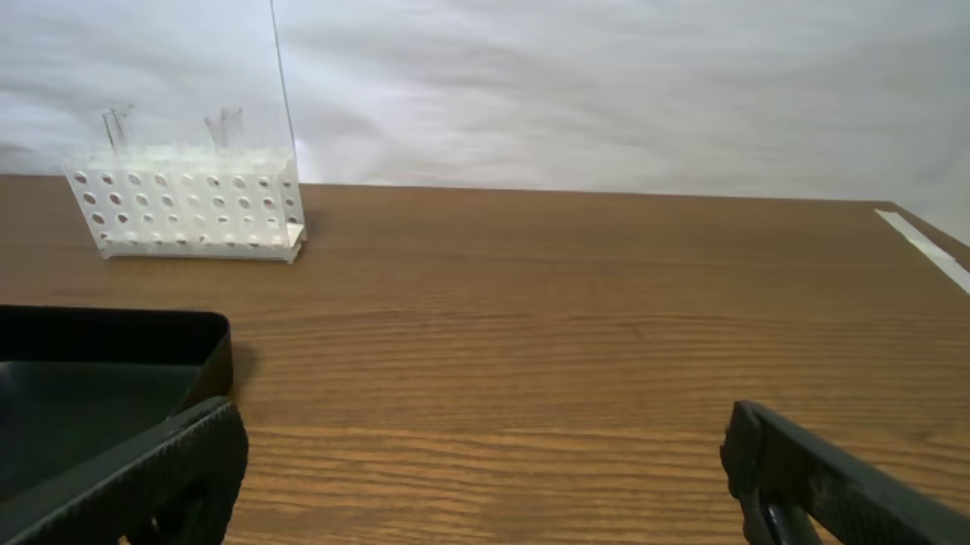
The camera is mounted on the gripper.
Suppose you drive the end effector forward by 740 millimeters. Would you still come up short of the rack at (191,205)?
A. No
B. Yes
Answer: A
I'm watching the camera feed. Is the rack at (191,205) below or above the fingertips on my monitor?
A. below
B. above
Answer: B
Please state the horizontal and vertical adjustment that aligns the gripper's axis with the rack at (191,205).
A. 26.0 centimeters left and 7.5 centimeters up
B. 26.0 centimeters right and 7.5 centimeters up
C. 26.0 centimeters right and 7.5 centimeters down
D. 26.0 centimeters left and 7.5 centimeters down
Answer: D
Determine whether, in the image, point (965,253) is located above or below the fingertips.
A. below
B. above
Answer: B
